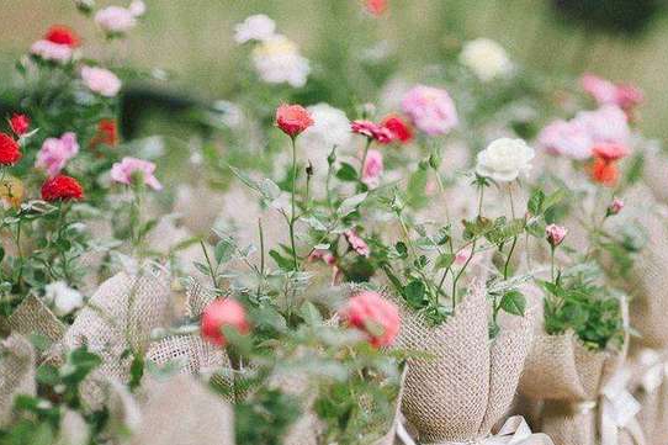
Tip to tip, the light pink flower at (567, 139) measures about 0.041 m.
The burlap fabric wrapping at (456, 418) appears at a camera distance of 0.816 m.
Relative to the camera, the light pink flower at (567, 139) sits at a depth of 1.041 m.
